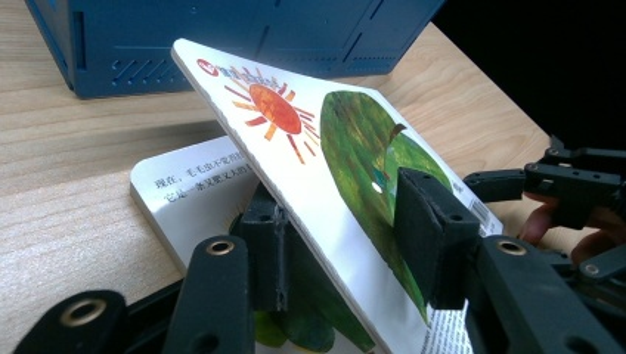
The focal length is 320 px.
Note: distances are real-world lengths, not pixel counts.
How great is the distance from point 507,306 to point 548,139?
1.613ft

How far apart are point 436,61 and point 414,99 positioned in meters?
0.138

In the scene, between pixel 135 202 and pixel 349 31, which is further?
pixel 349 31

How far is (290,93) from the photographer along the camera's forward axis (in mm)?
123

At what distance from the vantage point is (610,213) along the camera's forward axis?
20.3 centimetres

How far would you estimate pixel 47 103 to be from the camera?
0.129 metres

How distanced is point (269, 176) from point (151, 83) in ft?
0.353

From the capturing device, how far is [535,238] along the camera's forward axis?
0.219 m

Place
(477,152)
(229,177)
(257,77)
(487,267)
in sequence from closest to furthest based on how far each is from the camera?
(487,267) < (257,77) < (229,177) < (477,152)

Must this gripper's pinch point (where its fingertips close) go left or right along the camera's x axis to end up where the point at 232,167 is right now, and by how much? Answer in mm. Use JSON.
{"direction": "left", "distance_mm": 46}

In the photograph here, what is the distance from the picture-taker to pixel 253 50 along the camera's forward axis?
174 millimetres

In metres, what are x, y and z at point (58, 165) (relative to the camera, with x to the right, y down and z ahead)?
(-0.095, -0.004, 0.118)

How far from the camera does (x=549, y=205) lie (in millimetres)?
221

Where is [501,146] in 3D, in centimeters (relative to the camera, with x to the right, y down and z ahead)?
(19.9, -3.2, 33.8)

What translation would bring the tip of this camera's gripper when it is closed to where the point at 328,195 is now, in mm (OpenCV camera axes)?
(-5, -2, -23)

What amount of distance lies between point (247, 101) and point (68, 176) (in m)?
0.078

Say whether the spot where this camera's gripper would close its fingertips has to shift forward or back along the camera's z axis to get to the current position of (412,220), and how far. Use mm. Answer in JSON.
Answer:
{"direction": "back", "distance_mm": 27}

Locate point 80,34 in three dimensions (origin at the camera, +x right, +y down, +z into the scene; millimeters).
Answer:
(-86, -53, 117)

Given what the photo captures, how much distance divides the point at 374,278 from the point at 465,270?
0.023 m

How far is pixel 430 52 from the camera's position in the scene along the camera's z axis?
40.8 cm

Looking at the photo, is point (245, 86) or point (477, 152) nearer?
point (245, 86)

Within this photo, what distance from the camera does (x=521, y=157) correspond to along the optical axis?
0.351 meters

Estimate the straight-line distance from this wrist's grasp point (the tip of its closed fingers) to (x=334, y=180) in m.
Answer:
0.018

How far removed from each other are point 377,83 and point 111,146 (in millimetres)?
218

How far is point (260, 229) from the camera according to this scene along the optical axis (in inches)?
2.81

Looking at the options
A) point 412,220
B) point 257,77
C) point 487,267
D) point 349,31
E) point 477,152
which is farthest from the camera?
point 477,152

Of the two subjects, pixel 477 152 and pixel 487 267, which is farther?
pixel 477 152
